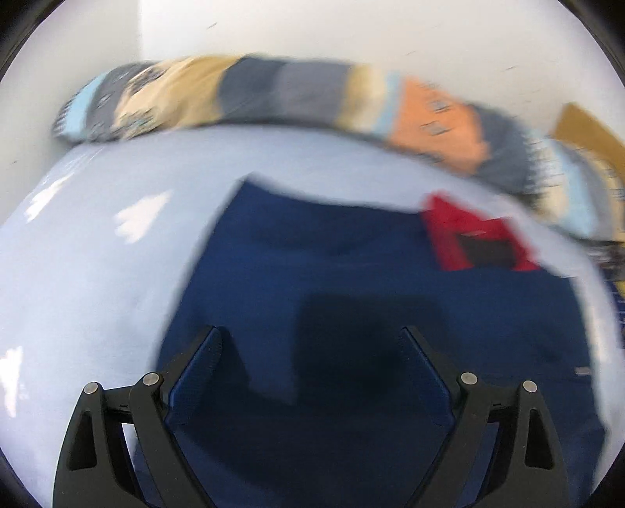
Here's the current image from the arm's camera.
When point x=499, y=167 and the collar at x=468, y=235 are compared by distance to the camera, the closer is the collar at x=468, y=235.
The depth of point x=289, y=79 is 303 mm.
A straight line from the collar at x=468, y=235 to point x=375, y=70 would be 338 mm long.
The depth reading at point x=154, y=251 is 189 mm.
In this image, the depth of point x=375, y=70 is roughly 322 mm.
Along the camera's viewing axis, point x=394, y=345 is 138 mm out.
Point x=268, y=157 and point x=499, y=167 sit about 401 mm from each other.
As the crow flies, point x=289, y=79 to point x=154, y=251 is 322 mm.
